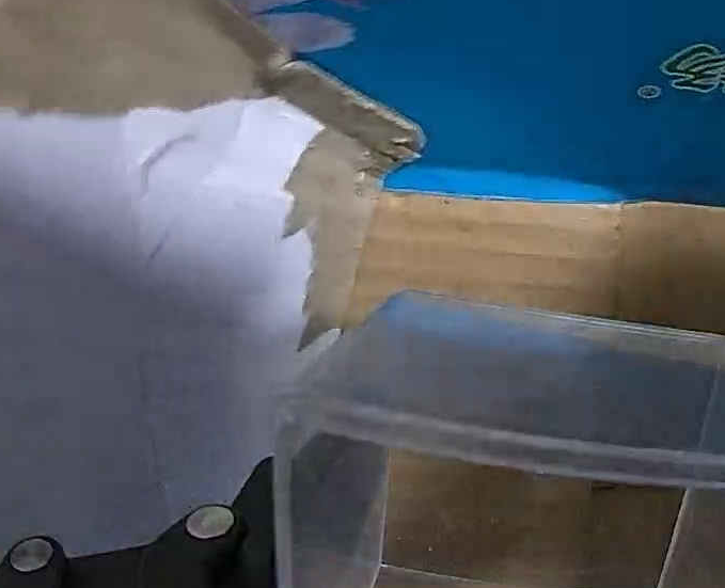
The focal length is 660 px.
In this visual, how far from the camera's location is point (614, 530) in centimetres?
18.0

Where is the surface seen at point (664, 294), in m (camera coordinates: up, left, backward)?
(-0.001, -0.089, -0.179)

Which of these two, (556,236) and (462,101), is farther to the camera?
(556,236)

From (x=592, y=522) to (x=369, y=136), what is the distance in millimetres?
129

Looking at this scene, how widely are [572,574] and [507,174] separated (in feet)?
0.408

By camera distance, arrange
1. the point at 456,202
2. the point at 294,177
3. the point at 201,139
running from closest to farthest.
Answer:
1. the point at 201,139
2. the point at 294,177
3. the point at 456,202

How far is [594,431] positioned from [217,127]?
0.342 feet

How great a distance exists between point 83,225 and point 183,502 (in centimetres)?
7.8

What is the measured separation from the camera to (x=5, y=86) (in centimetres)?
9.6

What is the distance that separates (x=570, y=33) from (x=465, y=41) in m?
0.023

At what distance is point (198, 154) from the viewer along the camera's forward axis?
13.9 cm

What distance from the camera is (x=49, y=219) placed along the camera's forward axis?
11.2 centimetres

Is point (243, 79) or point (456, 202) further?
point (456, 202)

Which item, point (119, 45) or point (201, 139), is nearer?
point (119, 45)

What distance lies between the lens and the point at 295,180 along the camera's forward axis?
16.4 centimetres

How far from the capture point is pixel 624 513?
179 millimetres

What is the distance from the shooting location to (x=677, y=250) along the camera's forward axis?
178mm

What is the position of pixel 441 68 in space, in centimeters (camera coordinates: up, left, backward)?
(5.0, -1.7, -14.0)

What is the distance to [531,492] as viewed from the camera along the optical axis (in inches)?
7.27

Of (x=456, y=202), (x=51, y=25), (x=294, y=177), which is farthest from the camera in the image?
(x=456, y=202)

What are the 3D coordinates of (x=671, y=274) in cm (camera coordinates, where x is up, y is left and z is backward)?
(0.5, -9.1, -17.8)

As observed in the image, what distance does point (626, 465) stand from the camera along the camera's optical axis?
0.069 m

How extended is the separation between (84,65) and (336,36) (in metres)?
0.056
